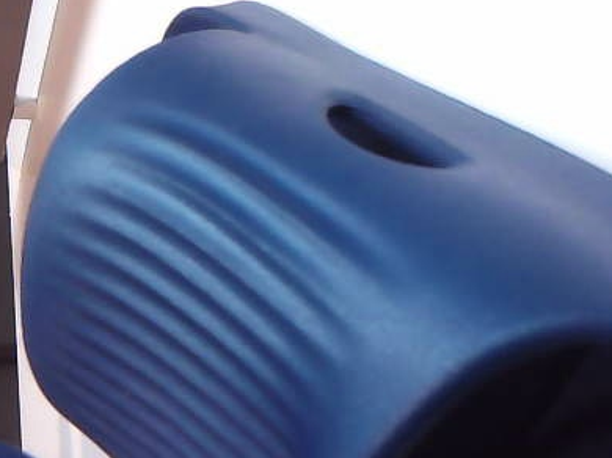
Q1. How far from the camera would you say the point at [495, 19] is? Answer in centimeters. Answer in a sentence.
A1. The point at [495, 19] has a depth from the camera of 15.1cm.

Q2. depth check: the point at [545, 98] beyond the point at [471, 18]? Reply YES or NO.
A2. NO

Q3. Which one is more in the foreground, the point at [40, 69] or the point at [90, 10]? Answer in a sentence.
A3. Of the point at [40, 69] and the point at [90, 10], the shallower in depth is the point at [90, 10].

